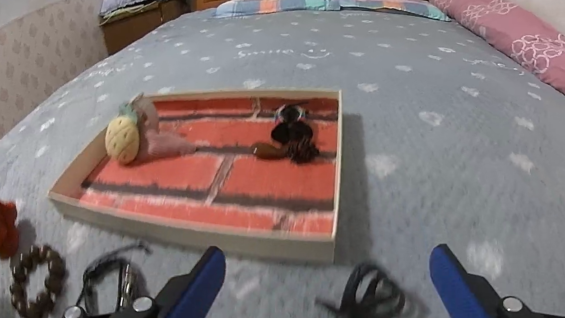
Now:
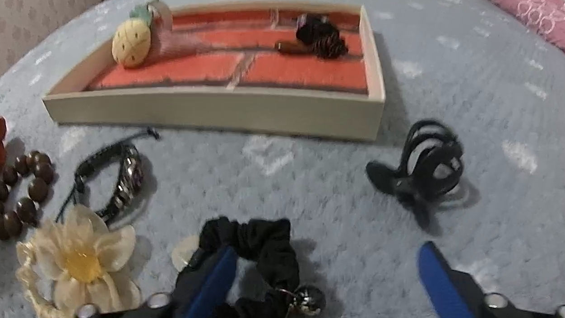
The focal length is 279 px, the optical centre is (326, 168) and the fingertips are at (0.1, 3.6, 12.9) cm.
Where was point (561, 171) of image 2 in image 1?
[531, 267]
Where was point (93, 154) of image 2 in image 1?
[96, 262]
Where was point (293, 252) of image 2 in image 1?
out of view
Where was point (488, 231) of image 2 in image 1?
out of view
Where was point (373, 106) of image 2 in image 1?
[325, 243]
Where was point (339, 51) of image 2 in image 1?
[310, 155]
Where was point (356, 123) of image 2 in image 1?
[313, 253]
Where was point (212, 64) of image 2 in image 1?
[194, 169]
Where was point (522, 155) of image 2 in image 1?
[487, 258]
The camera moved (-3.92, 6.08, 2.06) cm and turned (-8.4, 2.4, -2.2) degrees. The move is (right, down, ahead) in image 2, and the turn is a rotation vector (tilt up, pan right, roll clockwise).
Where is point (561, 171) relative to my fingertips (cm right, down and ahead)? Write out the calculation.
Same point in image 1: (531, 267)
Lens distortion: too large to triangulate
Depth by eye ~ 17.9 cm
Right of the camera ~ 20.5 cm
Down from the camera ~ 0.2 cm
Offset = (right, down, depth) - fingertips = (20.5, 0.2, 17.9) - (0.1, 3.6, 12.9) = (20.4, -3.4, 5.0) cm
Would the fingertips close on that exact spot? no
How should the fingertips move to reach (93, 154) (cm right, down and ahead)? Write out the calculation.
Same point in image 1: (96, 262)
Lens distortion: too large to triangulate
Depth by eye ~ 15.7 cm
Right of the camera ~ -17.8 cm
Down from the camera ~ -1.1 cm
Offset = (right, down, depth) - fingertips = (-17.8, -1.1, 15.7) - (0.1, 3.6, 12.9) = (-17.9, -4.7, 2.8) cm
Would the fingertips close on that exact spot? no
